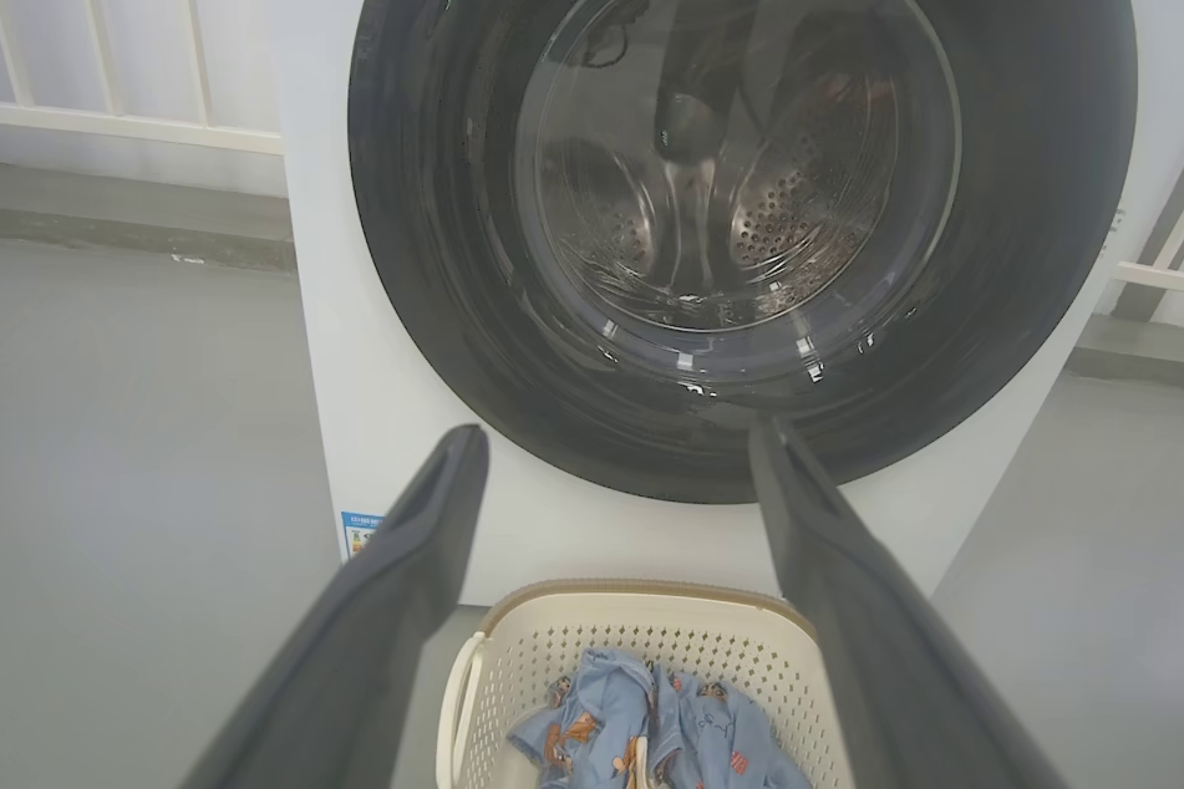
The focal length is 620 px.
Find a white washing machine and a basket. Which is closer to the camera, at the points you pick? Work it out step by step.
White washing machine: at (721, 137), depth ~ 40.7 cm
Basket: at (727, 635), depth ~ 50.1 cm
Comparison: 40.7 < 50.1
Closer to the camera: white washing machine
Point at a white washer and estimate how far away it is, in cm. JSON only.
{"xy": [567, 529], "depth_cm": 51.8}
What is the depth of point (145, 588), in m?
0.55
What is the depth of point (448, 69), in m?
0.33
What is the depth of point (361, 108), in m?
0.33
